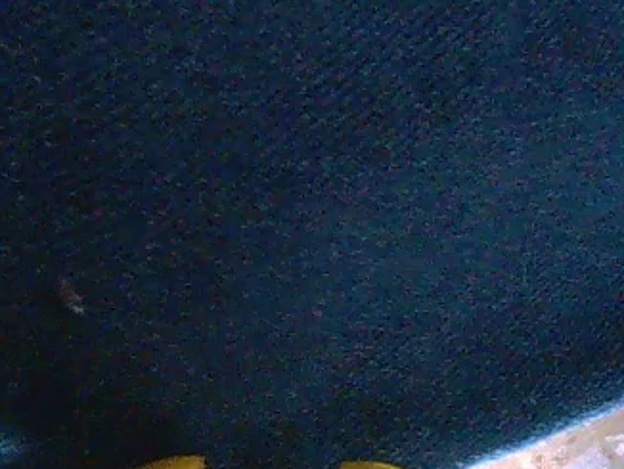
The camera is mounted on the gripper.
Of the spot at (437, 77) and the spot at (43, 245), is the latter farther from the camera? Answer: No.
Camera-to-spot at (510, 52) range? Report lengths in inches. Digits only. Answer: 4.1
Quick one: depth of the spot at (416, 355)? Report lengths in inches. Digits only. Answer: 4.2
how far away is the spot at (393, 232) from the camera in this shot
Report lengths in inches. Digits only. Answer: 3.9
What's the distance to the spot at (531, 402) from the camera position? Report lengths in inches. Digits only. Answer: 4.6
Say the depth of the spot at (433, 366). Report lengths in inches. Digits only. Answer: 4.2
